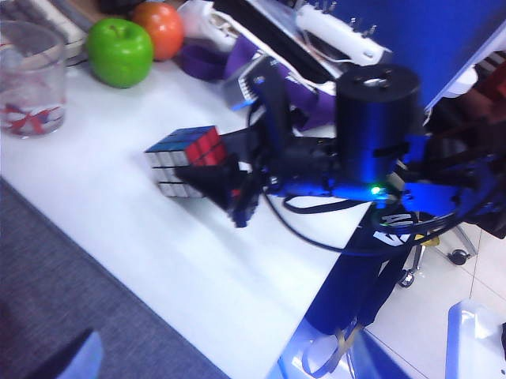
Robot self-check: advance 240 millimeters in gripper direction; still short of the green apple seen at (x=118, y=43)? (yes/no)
Yes
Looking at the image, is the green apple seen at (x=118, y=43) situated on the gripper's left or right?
Left
